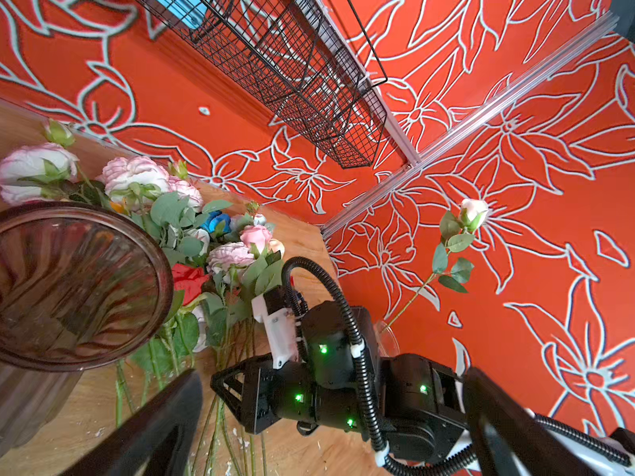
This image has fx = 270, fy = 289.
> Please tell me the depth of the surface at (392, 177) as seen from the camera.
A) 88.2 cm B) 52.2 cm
A) 88.2 cm
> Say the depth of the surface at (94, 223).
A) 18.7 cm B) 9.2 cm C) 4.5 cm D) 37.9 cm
A) 18.7 cm
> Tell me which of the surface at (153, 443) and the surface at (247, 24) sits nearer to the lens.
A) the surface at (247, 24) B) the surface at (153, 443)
B) the surface at (153, 443)
